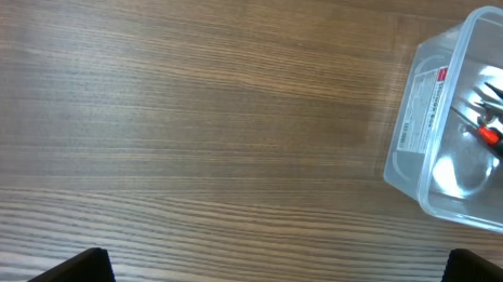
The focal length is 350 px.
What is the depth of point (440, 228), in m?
0.411
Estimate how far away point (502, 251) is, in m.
0.429
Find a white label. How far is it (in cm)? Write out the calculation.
Location: (427, 81)
Edge pixels: (410, 151), (431, 70)
Apparent size = √((431 − 410)² + (151 − 70)²) = 84 px
Physical size ≈ 7.8 cm
Depth = focal length × physical size ÷ apparent size = 350 × 7.8 ÷ 84 = 32.5 cm
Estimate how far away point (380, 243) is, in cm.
40.0
